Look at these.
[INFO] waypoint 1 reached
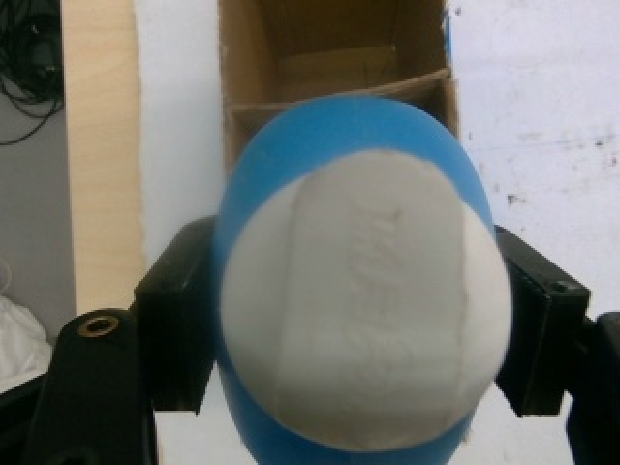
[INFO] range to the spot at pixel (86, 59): 0.395 metres
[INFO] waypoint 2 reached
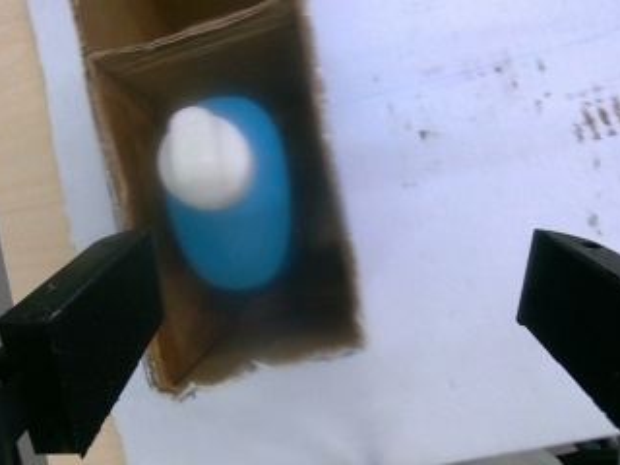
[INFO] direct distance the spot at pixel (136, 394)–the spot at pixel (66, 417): 0.317 metres
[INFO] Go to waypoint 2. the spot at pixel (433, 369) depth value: 0.331 metres
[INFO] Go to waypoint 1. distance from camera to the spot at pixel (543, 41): 0.330 metres
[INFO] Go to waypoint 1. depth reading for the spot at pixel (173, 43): 0.374 metres
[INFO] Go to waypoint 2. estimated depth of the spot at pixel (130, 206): 0.186 metres
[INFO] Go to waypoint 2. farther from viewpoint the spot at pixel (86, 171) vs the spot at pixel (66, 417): the spot at pixel (86, 171)
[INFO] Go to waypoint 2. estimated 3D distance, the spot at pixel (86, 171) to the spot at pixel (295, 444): 0.289 metres
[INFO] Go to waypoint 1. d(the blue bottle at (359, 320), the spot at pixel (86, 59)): 0.440 metres
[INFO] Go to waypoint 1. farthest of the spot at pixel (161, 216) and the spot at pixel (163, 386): the spot at pixel (161, 216)
